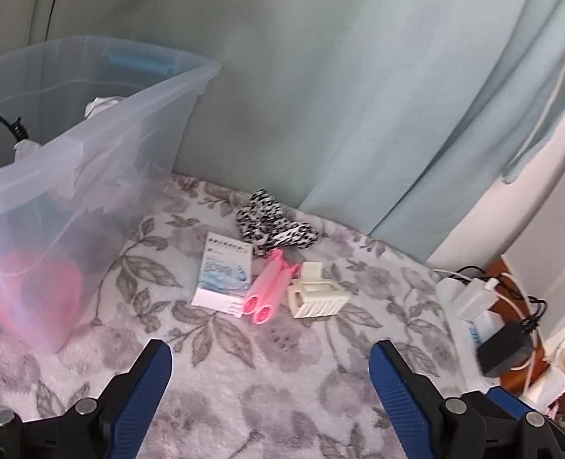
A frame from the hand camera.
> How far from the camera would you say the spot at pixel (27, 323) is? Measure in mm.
132
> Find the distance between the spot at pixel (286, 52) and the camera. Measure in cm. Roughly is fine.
29
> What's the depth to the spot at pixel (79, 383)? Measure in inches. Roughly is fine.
6
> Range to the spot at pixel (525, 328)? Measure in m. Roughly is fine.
0.25
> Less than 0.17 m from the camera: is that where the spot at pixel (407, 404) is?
Yes.
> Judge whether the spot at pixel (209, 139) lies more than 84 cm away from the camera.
No.
